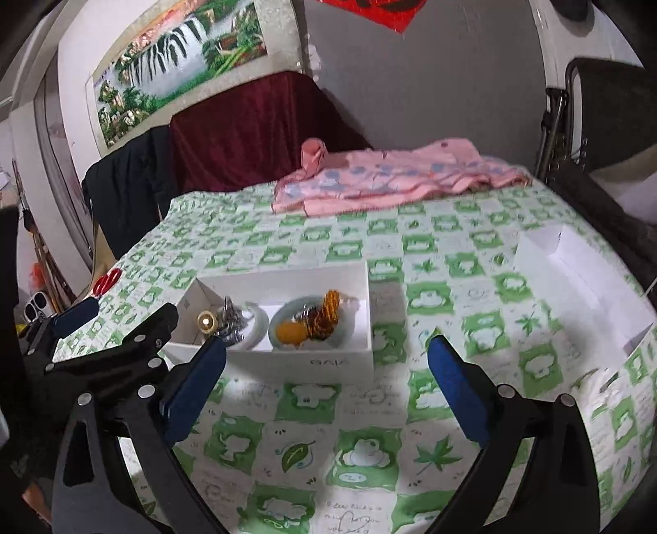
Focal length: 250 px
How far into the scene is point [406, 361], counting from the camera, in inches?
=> 7.0 inches.
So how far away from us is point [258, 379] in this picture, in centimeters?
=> 18.5 centimeters.
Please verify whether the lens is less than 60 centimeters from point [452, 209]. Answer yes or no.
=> Yes.
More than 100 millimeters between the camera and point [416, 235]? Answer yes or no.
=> Yes.
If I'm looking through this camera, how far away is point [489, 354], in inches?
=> 6.4 inches.
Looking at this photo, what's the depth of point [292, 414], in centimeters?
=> 16.1 centimeters.
